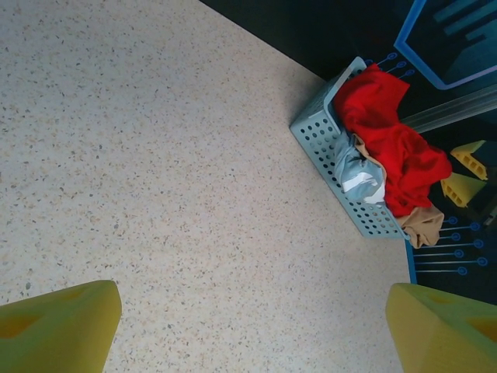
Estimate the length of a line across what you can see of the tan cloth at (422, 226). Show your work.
Real size ≈ 7.6 cm
Edges: (408, 235), (443, 216)
Size in the image = √((443 - 408)² + (235 - 216)²) = 40 px
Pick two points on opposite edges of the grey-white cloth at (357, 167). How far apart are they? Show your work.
Real size ≈ 7.1 cm
Edges: (335, 167), (381, 167)
Size in the image = 381 - 335 = 46 px
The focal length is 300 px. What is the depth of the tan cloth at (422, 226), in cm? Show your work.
Distance = focal length · real size / size in the image = 300 · 7.6 / 40 = 57.0 cm
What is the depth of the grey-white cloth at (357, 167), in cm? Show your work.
Distance = focal length · real size / size in the image = 300 · 7.1 / 46 = 46.3 cm
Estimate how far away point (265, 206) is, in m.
0.440
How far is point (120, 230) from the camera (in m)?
0.305
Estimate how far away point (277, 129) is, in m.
0.498
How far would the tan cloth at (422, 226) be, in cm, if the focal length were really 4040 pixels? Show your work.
Distance = focal length · real size / size in the image = 4040 · 7.6 / 40 = 767.6 cm
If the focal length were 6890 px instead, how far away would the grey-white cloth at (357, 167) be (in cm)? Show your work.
Distance = focal length · real size / size in the image = 6890 · 7.1 / 46 = 1063.5 cm
